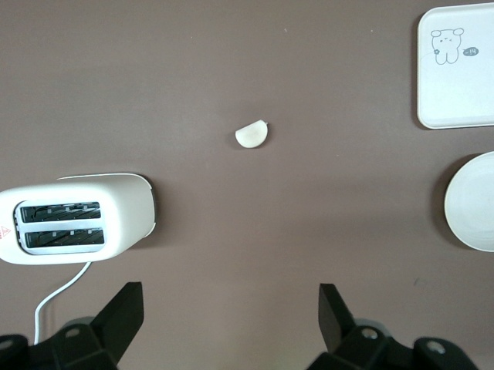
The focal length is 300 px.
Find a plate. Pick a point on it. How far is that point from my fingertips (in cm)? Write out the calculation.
Where the fingertips would meet: at (230, 301), depth ≈ 16.4 cm
Plate: at (468, 200), depth ≈ 59.4 cm
Forward = object depth - fingertip depth = 59.4 - 16.4 = 43.0 cm
Right of the fingertips ≈ 45.0 cm
Down from the fingertips ≈ -3.9 cm
Distance = sqrt(forward^2 + right^2 + down^2) = sqrt(43.0^2 + 45.0^2 + (-3.9)^2) = 62.4 cm
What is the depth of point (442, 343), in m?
0.096
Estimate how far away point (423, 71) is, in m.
0.564
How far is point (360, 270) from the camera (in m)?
0.622
